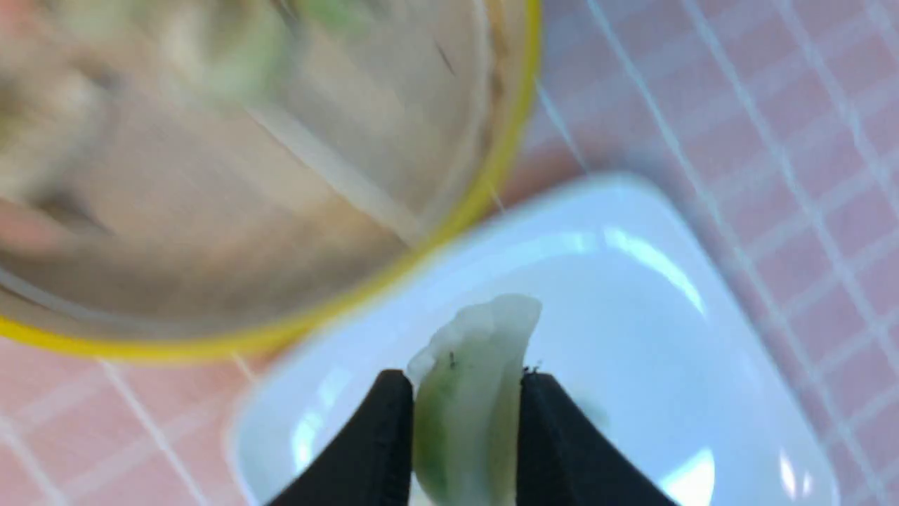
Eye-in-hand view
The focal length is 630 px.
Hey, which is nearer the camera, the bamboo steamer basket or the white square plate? The bamboo steamer basket.
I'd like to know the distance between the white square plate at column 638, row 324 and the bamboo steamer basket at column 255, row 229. ~18.9 centimetres.
